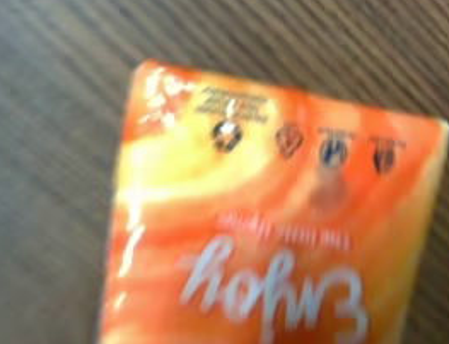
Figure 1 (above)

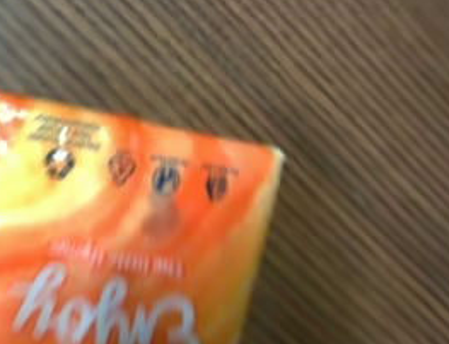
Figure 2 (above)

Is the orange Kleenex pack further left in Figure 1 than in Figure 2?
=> no
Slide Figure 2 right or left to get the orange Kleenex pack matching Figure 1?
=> right
